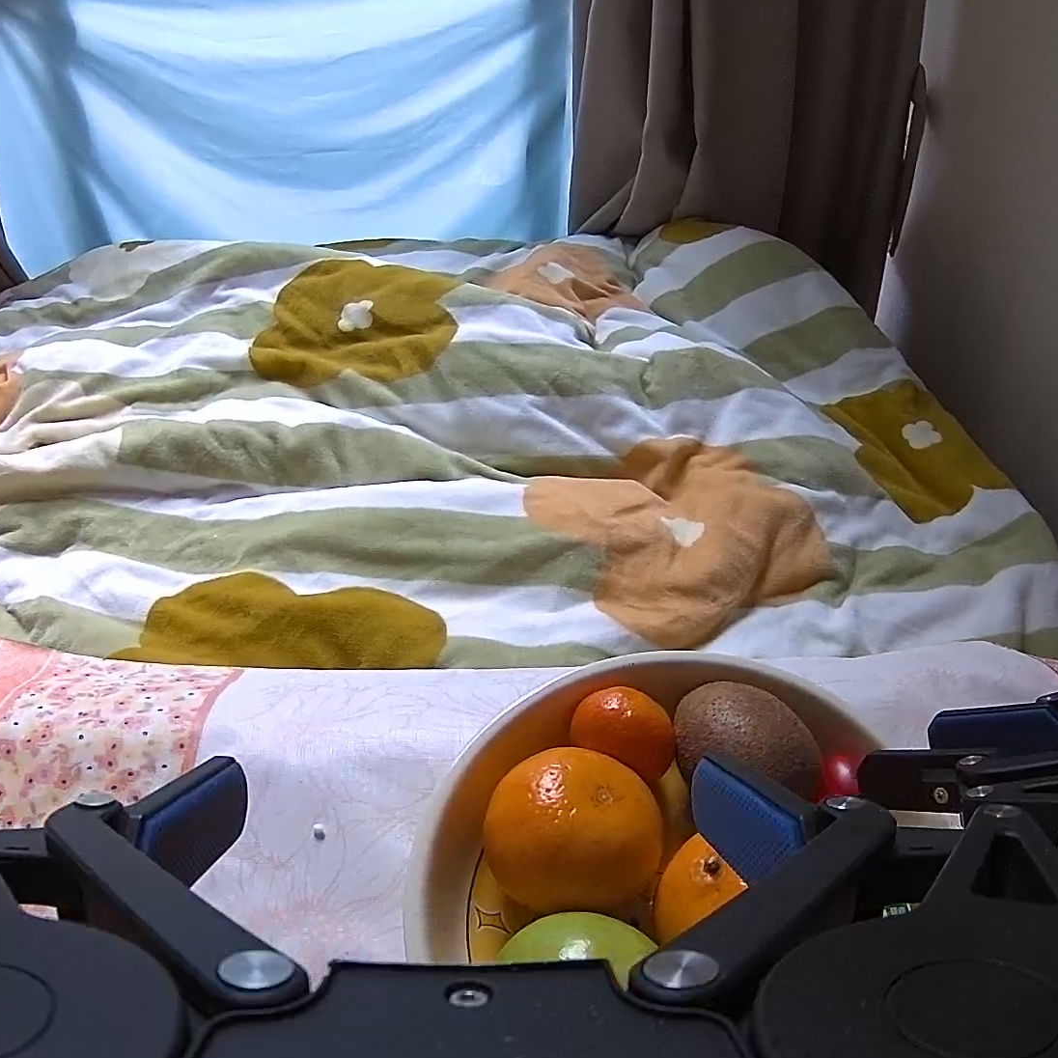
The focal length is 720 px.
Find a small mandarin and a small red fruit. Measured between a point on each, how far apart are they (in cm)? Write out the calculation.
Small mandarin: at (623, 732), depth ~ 24.7 cm
Small red fruit: at (840, 775), depth ~ 23.9 cm
Difference in the image plane ~ 8.7 cm
Depth difference = 24.7 - 23.9 = 0.8 cm
Distance = sqrt(difference in the image plane**2 + depth difference**2) = sqrt(8.7**2 + 0.8**2) = 8.7 cm
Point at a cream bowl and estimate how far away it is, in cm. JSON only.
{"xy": [439, 838], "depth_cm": 22.7}
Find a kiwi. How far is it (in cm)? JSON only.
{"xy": [746, 732], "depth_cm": 23.9}
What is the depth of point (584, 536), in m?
0.60
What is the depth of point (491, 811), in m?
0.23
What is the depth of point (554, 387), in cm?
72.1
